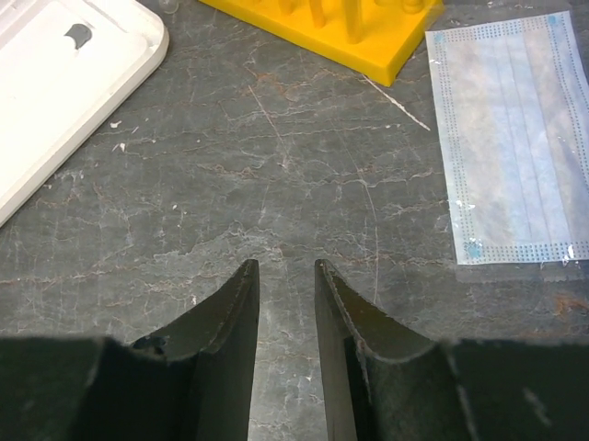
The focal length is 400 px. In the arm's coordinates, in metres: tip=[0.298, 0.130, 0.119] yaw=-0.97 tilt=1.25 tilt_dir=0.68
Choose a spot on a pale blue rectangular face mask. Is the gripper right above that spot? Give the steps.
Pale blue rectangular face mask: at (532, 192)
Going straight down, the gripper lands at: (329, 307)
Error right in the picture ≈ 0.126 m
Error up in the picture ≈ 0.064 m
Picture right, in the arm's axes = (cos(yaw), sin(yaw)) = (cos(-0.97), sin(-0.97)) = (0.565, -0.825)
Picture up, in the arm's axes = (-sin(yaw), cos(yaw)) = (0.825, 0.565)
Move = error right × picture right + error up × picture up = 0.126 × (0.565, -0.825) + 0.064 × (0.825, 0.565) = (0.124, -0.068) m
New position = tip + move = (0.298, 0.130) + (0.124, -0.068) = (0.422, 0.062) m
Length of the move = √(0.124² + (-0.068)²) = 0.141 m
Lined up (within 0.02 m)? 0.141 ≥ 0.02, so no
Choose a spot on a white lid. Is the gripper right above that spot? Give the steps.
White lid: at (15, 94)
Going straight down, the gripper lands at: (329, 307)
Error right in the picture ≈ -0.295 m
Error up in the picture ≈ 0.208 m
Picture right, in the arm's axes = (cos(yaw), sin(yaw)) = (cos(-0.97), sin(-0.97)) = (0.565, -0.825)
Picture up, in the arm's axes = (-sin(yaw), cos(yaw)) = (0.825, 0.565)
Move = error right × picture right + error up × picture up = -0.295 × (0.565, -0.825) + 0.208 × (0.825, 0.565) = (0.005, 0.361) m
New position = tip + move = (0.298, 0.130) + (0.005, 0.361) = (0.303, 0.491) m
Length of the move = √(0.005² + 0.361²) = 0.361 m
Lined up (within 0.02 m)? 0.361 ≥ 0.02, so no
